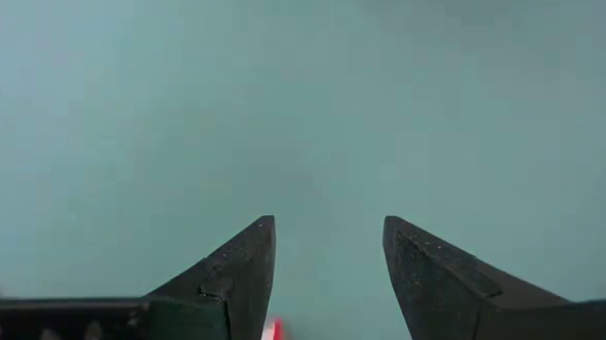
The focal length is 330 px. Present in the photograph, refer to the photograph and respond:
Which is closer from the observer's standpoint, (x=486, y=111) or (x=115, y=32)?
(x=115, y=32)

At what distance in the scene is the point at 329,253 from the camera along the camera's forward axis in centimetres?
27.5

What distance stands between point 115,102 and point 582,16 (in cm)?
40.1

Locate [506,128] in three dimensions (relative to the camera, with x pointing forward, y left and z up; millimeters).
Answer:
(286, -175, 36)

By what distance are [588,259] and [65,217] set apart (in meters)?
0.444

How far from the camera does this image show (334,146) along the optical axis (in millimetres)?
275

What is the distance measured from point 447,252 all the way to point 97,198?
269 mm

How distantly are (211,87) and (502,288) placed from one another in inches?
9.83

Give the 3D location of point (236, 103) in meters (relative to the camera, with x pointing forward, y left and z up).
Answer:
(0.269, 0.054, 0.053)

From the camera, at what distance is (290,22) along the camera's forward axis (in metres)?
0.271

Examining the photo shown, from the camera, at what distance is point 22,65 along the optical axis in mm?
256

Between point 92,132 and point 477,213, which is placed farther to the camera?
point 477,213

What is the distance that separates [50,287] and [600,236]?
1.527 ft

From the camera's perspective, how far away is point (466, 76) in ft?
0.927

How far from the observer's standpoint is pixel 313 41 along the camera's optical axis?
0.894 feet

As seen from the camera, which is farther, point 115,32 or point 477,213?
point 477,213

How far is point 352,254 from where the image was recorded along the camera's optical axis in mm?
277

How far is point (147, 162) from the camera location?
0.263 meters

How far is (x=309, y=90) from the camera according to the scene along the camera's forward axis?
0.895 ft

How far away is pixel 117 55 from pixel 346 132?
0.193 metres

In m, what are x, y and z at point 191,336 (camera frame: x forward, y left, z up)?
(0.045, 0.015, -0.023)
